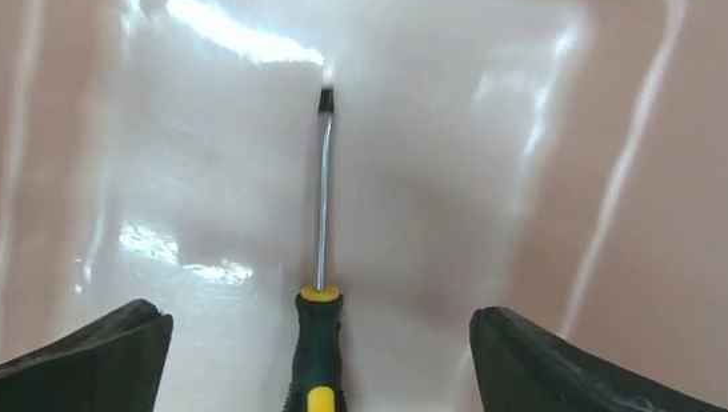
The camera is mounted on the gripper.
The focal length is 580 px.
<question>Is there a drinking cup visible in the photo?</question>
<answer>No, there is no drinking cup visible in the photo.</answer>
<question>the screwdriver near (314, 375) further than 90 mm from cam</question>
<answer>yes</answer>
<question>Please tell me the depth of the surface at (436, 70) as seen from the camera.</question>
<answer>about 210 mm</answer>
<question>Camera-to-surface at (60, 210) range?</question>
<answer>about 193 mm</answer>
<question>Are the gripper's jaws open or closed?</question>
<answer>Open</answer>
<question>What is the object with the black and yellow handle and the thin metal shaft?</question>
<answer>A screwdriver</answer>
